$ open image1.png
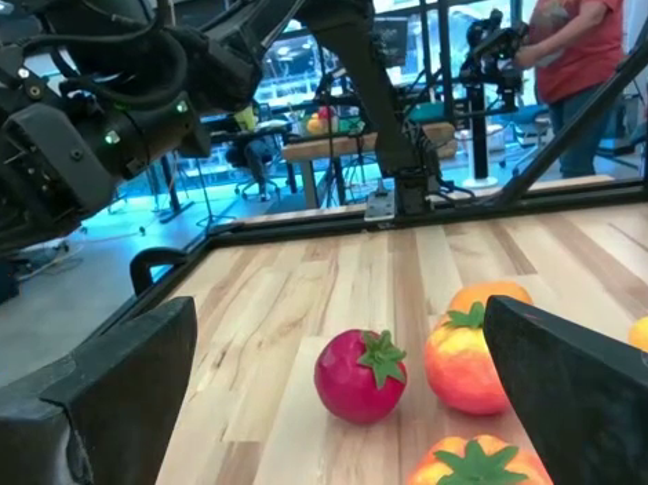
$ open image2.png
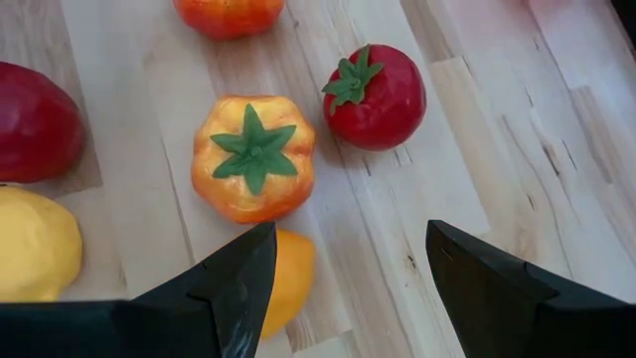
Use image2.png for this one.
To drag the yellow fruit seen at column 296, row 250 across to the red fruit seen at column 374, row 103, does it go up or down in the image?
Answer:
up
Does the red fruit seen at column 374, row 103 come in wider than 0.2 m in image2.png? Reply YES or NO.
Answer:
NO
